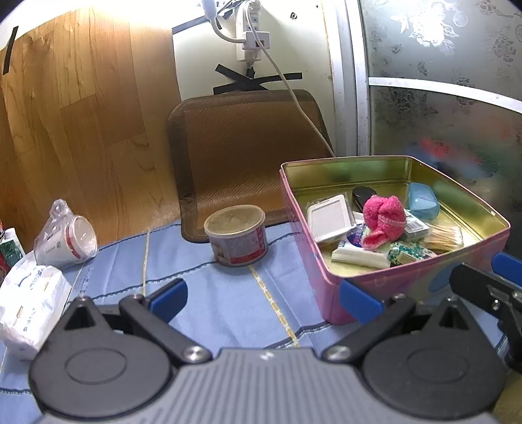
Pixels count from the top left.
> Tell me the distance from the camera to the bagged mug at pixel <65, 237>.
Approximately 13.7 in
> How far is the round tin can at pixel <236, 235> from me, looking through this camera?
Approximately 12.1 in
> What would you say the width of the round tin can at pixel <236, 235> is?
Approximately 3.1 in
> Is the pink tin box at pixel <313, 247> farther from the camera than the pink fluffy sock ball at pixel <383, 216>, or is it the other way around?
The pink fluffy sock ball
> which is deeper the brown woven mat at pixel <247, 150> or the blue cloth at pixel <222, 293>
The brown woven mat
